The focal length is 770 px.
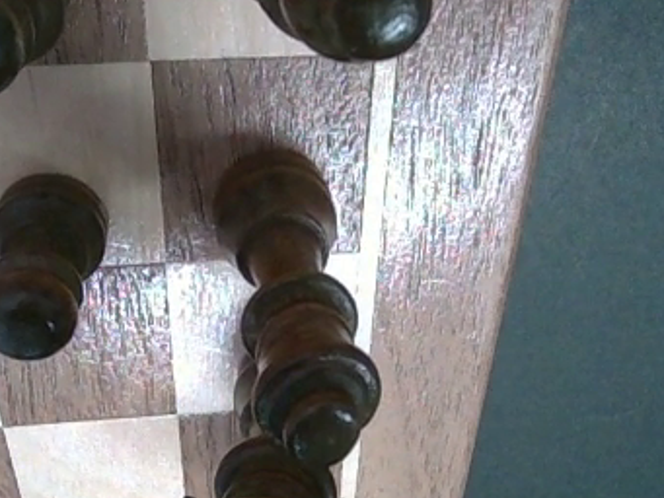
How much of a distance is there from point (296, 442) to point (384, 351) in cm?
6.0

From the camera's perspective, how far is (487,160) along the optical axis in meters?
0.115

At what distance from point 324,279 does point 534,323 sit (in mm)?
93

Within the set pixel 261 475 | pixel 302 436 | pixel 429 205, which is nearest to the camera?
pixel 302 436

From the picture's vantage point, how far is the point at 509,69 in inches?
4.26

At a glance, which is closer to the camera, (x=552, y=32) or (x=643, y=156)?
(x=552, y=32)

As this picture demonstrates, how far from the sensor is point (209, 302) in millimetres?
119

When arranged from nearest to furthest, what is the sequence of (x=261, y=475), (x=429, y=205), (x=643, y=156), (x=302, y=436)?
(x=302, y=436)
(x=261, y=475)
(x=429, y=205)
(x=643, y=156)

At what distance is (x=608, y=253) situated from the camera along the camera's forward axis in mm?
159

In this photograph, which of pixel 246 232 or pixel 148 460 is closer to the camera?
pixel 246 232

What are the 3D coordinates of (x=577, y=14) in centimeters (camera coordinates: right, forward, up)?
(4.0, 13.2, 3.9)

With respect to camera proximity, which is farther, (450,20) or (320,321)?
(450,20)

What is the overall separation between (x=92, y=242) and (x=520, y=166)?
6.3cm

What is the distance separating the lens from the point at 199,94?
102 mm

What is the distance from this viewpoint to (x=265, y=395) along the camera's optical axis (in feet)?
0.239

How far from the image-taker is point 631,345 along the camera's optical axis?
173 mm

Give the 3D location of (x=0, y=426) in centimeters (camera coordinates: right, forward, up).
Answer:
(-5.6, 12.3, -3.0)

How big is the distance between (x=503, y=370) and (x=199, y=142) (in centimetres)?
9.5

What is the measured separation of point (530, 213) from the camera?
0.150 metres

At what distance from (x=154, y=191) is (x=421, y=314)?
0.048 metres

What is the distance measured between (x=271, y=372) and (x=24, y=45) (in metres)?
0.039

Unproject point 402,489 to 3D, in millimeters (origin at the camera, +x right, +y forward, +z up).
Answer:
(14, 149, -47)

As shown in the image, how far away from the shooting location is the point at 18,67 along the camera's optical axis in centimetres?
7.2
